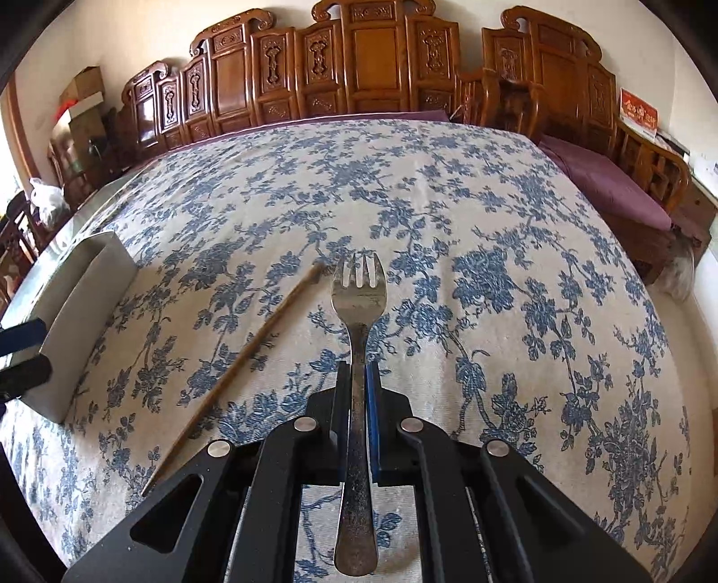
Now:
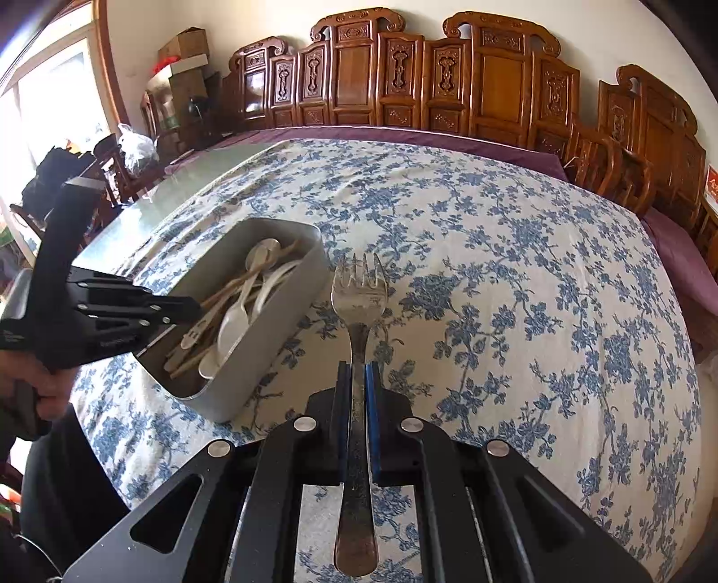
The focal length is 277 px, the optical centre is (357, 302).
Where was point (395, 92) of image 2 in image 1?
[270, 88]
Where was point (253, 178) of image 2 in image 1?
[118, 204]
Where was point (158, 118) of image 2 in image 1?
[63, 166]
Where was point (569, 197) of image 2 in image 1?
[429, 132]
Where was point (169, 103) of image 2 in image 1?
[71, 148]
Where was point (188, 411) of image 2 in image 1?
[48, 420]
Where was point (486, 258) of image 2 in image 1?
[285, 209]
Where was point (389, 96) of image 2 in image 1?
[266, 94]
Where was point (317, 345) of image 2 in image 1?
[114, 339]
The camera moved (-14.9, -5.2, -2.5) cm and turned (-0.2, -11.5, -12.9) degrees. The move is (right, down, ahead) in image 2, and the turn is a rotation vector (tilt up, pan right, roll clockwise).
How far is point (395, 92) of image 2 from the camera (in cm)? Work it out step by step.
Match in image 1: (270, 88)
Lens distortion: too large to triangulate
Estimated depth ≈ 100.0 cm
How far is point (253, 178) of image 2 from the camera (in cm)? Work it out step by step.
Match in image 1: (118, 204)
Lens distortion: too large to triangulate
Estimated depth ≈ 53.2 cm
